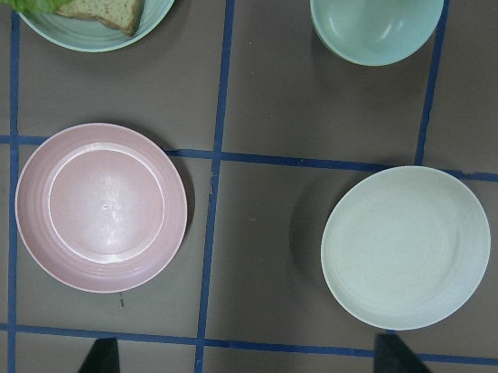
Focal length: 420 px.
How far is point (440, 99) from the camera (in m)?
0.49
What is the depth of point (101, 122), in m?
0.50
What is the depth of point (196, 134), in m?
0.50
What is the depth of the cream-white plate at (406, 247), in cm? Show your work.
Real size ≈ 20.0 cm
Edge pixels: (406, 166), (406, 330)
Size in the image = 330 - 166 = 164 px
Distance = focal length × real size / size in the image = 420 × 20.0 / 164 = 51.2 cm
